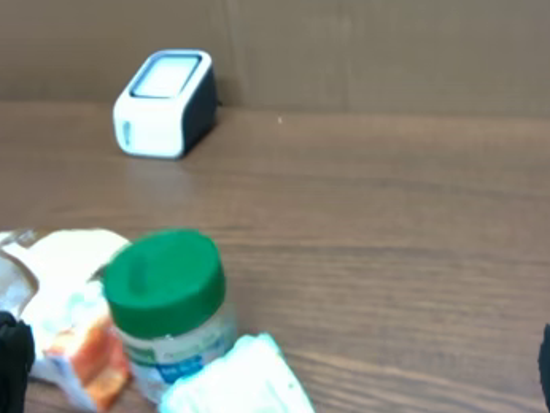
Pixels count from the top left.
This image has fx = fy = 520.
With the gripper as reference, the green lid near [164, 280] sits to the left.
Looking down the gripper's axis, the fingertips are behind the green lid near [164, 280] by 14.9 cm.
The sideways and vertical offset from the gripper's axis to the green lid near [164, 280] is 7.1 cm to the left and 10.4 cm down.
